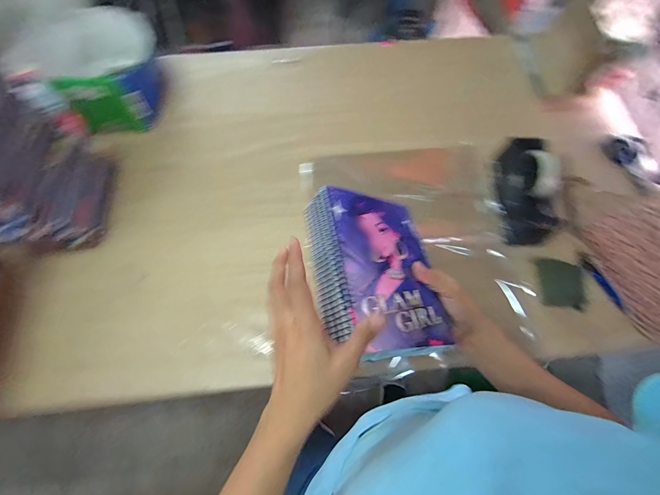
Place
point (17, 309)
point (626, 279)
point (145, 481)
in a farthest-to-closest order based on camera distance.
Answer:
point (145, 481), point (17, 309), point (626, 279)

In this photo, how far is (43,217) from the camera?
21.38 inches

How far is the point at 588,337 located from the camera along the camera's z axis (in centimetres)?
60.8

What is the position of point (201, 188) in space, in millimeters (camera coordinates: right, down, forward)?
(-336, -154, 822)

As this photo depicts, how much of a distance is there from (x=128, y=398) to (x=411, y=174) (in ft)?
2.41

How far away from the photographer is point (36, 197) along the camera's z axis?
1.753 ft

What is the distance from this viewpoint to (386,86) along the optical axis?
34.79 inches

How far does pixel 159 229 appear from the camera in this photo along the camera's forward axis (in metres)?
0.77

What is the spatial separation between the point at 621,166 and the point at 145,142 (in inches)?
45.49

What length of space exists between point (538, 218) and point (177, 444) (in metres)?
1.59

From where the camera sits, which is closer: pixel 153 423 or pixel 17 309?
pixel 17 309

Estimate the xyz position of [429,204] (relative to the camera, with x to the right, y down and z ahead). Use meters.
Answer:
(0.234, -0.100, 0.739)

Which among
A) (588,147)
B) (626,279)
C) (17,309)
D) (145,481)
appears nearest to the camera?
(626,279)

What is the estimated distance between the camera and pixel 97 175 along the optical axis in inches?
26.40

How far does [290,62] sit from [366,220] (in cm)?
61.8

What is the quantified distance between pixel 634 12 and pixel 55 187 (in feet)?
4.53

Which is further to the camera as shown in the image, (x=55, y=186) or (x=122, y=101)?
(x=122, y=101)

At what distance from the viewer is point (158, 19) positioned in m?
2.12

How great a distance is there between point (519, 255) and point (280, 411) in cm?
59.4

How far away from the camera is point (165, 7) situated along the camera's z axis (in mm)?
2076

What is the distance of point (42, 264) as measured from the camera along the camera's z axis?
2.329 feet

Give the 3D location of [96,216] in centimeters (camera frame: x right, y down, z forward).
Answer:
(-48.7, -6.5, 65.8)

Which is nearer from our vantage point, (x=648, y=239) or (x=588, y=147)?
(x=648, y=239)
